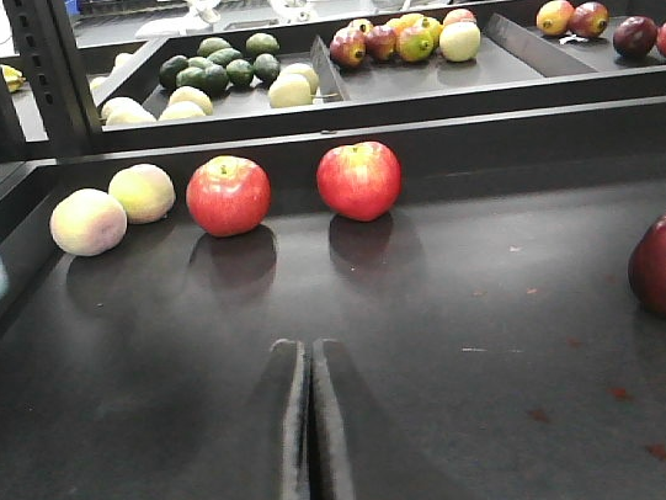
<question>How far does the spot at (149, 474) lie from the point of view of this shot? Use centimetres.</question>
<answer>About 42.8 centimetres.</answer>
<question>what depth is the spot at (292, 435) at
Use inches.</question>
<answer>3.3 inches or so.</answer>
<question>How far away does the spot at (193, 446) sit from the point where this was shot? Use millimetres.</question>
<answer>448 millimetres.</answer>
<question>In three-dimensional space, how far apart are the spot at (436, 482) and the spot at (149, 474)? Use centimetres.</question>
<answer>Approximately 40.3 centimetres.</answer>
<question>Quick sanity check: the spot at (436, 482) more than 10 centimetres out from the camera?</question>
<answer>No.</answer>
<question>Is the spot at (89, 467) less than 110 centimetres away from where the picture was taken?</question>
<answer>Yes.</answer>
